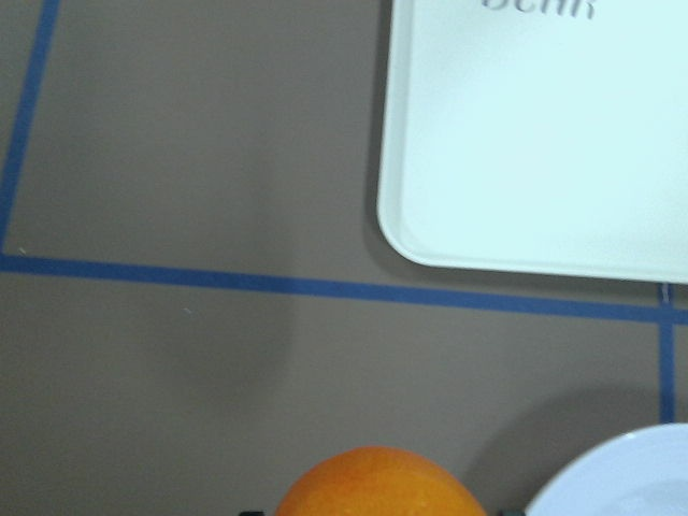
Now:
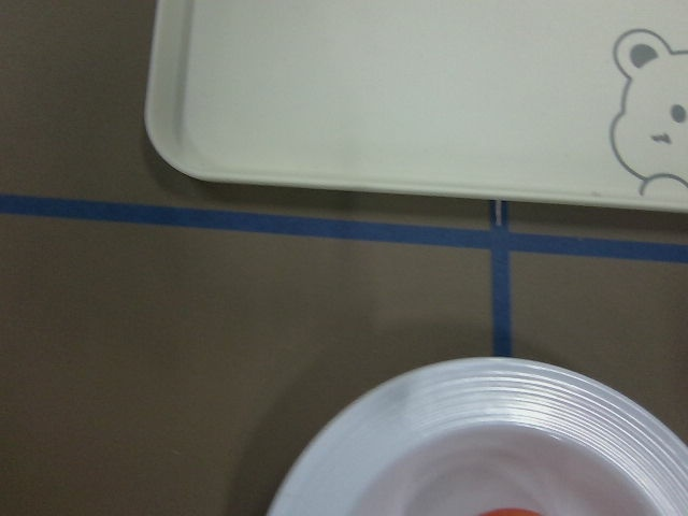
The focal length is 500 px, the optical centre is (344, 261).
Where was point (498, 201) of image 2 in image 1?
[665, 283]
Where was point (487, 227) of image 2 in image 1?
[655, 304]
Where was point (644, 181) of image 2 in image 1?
out of view
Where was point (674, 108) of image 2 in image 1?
out of view
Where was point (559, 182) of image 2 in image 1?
out of view
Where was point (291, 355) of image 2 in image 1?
[500, 417]
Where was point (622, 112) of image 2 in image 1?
out of view
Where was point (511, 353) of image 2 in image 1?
[679, 413]
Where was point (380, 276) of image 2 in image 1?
[569, 347]
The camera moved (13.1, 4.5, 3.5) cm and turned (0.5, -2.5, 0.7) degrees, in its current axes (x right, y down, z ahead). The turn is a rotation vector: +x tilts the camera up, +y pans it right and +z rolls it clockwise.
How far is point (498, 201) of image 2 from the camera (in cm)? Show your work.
In image 1: (665, 283)
Lens distortion: small
With the camera's turn undone = (665, 283) rotated by (-0.5, 2.5, -0.7) degrees = (697, 284)
Disparity in x = 697 - 498 = 199 px
Pixels from centre = 697 - 344 = 353 px
Depth = (focal length × move right - pixels from centre × move ahead) / disparity = (500 × 13.1 - 353 × 3.5) / 199 = (6550 - 1235.5) / 199 = 5314.5 / 199 = 26.7 cm
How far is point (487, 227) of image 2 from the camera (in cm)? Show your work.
In image 1: (655, 304)
Lens distortion: small
With the camera's turn undone = (655, 304) rotated by (-0.5, 2.5, -0.7) degrees = (687, 306)
Disparity in x = 687 - 487 = 200 px
Pixels from centre = 687 - 344 = 343 px
Depth = (focal length × move right - pixels from centre × move ahead) / disparity = (500 × 13.1 - 343 × 3.5) / 200 = (6550 - 1200.5) / 200 = 5349.5 / 200 = 26.7 cm
